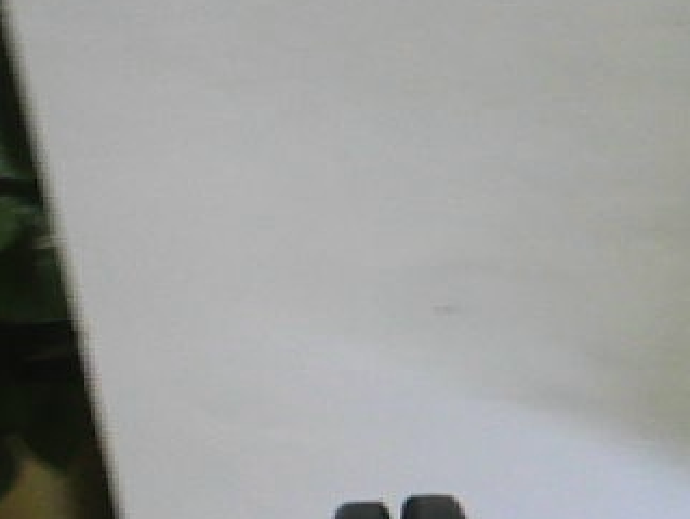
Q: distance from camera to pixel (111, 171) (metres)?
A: 1.140 metres
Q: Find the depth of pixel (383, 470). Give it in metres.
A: 1.145 metres
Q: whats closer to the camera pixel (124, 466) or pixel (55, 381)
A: pixel (124, 466)
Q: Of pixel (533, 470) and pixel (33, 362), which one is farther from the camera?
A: pixel (33, 362)
